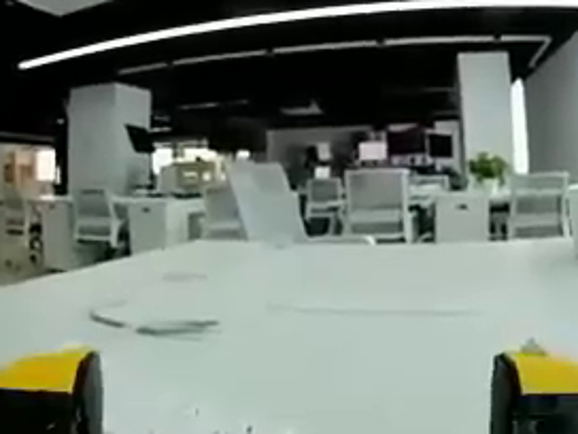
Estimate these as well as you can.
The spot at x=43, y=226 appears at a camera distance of 4.10 meters.
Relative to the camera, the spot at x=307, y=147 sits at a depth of 5.84 meters.
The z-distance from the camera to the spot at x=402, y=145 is 5.71 meters.
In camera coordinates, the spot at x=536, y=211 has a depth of 2.84 meters.
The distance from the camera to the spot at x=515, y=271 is 0.76 meters.
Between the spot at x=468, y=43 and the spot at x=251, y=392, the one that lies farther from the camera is the spot at x=468, y=43.
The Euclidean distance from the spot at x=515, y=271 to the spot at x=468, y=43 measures 5.29 meters.
